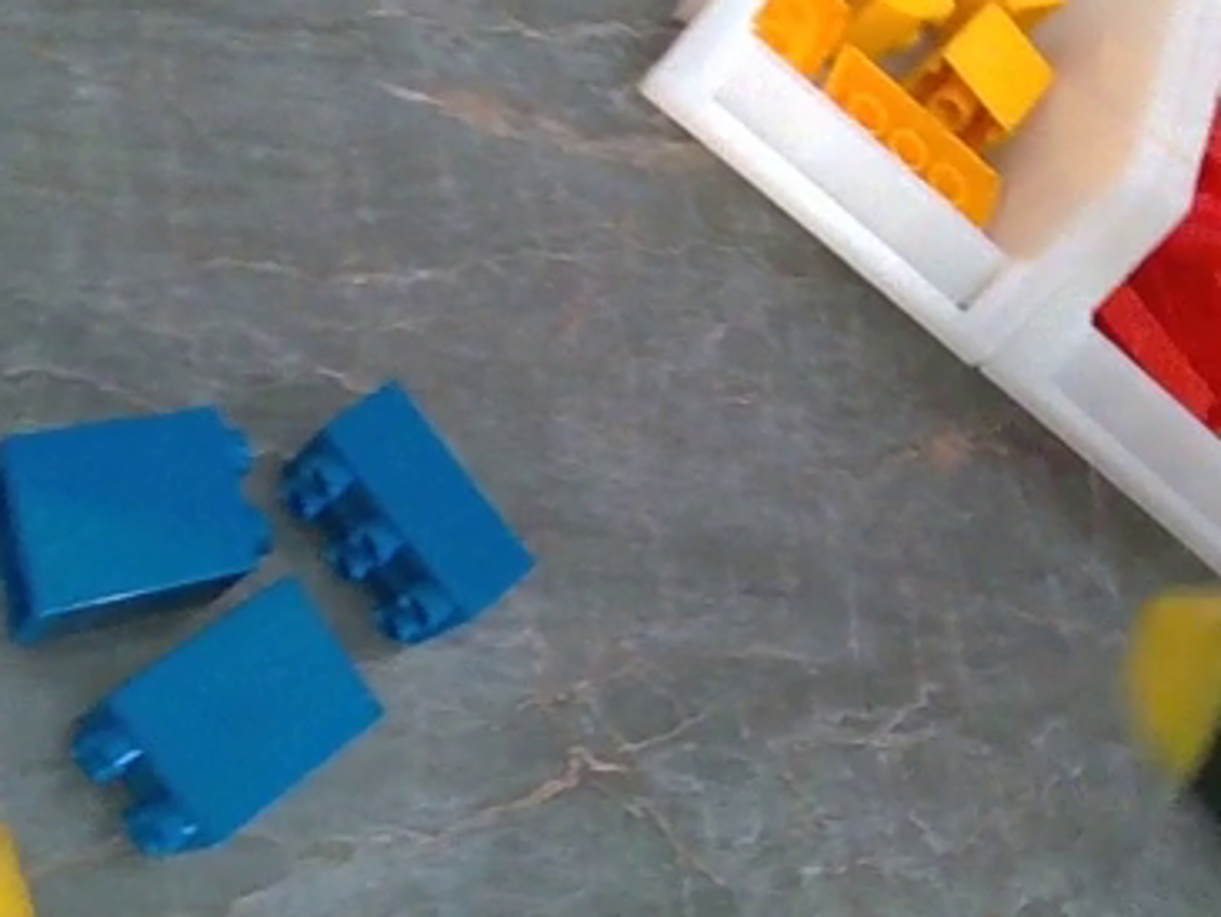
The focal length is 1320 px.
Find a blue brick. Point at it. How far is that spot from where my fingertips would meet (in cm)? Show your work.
Where the fingertips would meet: at (660, 882), depth ≈ 9.4 cm
Blue brick: at (255, 701), depth ≈ 23.0 cm
Ahead = object depth − fingertip depth = 23.0 − 9.4 = 13.6 cm
Right of the fingertips ≈ -7.0 cm
Down from the fingertips ≈ 1.9 cm
Distance = √(ahead² + right² + down²) = √(13.6² + (-7.0)² + 1.9²) = 15.4 cm
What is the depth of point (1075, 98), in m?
0.39
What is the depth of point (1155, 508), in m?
0.38
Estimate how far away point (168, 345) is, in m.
0.28
